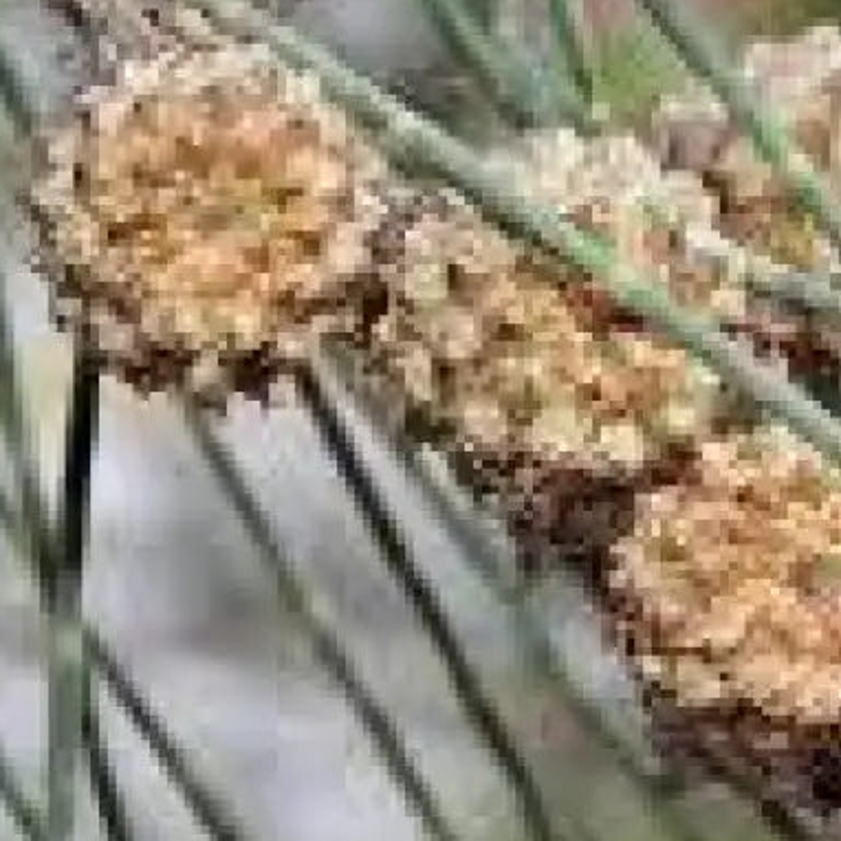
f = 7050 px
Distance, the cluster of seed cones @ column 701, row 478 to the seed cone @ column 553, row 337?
Looks like 6 millimeters.
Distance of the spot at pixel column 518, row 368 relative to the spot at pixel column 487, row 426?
The distance is about 2 millimeters.
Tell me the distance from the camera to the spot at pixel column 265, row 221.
209 millimeters or so.
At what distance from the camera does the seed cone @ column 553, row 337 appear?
Looks like 209 millimeters.
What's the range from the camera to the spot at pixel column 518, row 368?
I'd say 209 millimeters.
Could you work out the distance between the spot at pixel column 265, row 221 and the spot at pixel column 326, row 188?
It's about 2 millimeters.
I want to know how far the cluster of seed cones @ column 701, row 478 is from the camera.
The depth is 211 millimeters.
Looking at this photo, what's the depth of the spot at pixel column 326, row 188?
Depth: 209 millimeters.
